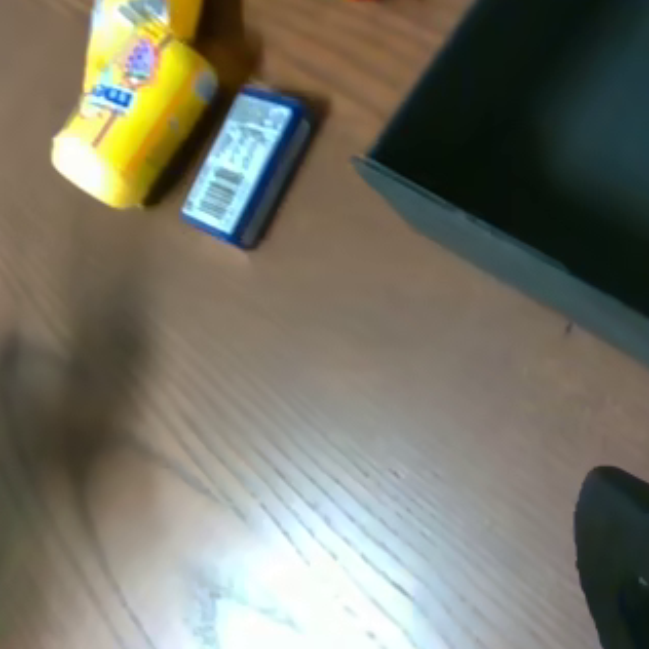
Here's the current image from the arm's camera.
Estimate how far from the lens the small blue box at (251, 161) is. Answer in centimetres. ~32.7 centimetres.
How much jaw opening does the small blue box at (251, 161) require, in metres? ~0.042 metres.
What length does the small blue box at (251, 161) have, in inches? ~3.0 inches.
